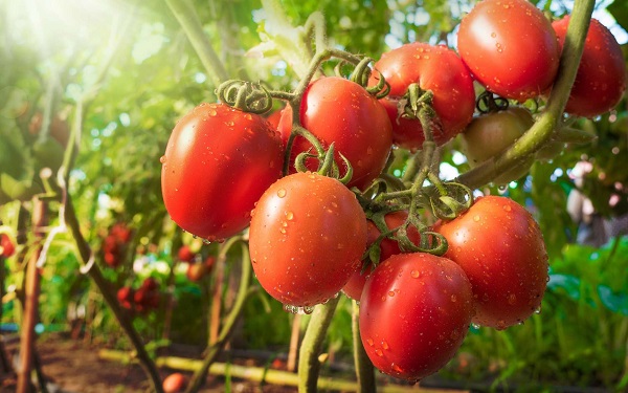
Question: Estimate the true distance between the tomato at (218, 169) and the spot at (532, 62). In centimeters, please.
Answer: 18.4 cm

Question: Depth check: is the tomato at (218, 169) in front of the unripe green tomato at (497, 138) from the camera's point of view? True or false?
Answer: true

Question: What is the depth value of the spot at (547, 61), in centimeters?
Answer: 43.8 cm

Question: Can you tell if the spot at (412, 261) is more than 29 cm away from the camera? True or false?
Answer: true

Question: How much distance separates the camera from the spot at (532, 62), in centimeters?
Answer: 43.5 cm

